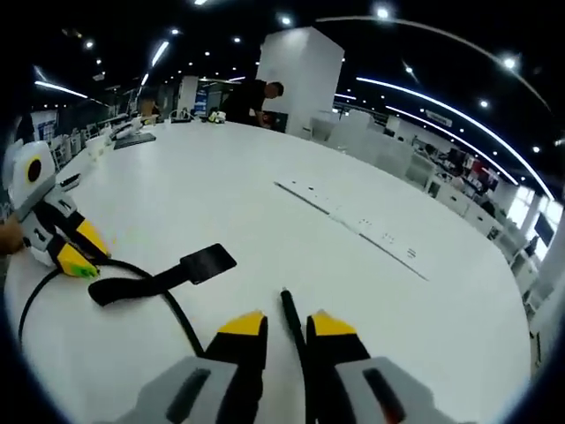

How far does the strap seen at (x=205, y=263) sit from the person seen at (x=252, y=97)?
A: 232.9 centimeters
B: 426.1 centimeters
A: 232.9 centimeters
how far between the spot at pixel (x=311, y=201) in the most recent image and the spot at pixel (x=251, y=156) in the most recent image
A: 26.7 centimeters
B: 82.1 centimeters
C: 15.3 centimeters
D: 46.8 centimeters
A: 26.7 centimeters
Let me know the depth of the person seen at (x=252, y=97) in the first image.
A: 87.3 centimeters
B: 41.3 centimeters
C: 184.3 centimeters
C: 184.3 centimeters
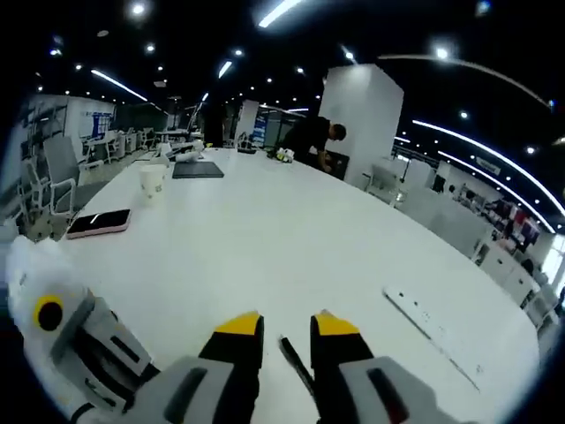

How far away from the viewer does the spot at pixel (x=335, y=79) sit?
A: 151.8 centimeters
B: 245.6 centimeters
B: 245.6 centimeters
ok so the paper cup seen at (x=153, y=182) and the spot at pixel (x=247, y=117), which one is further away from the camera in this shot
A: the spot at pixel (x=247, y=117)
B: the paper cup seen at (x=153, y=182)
A: the spot at pixel (x=247, y=117)
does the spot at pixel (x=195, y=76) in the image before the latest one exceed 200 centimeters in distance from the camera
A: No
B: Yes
B: Yes
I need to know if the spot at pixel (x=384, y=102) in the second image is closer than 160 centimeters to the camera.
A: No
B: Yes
A: No
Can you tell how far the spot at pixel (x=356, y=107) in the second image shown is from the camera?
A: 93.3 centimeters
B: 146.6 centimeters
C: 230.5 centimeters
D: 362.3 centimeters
C: 230.5 centimeters
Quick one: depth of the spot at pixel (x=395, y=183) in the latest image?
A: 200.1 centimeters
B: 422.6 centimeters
A: 200.1 centimeters
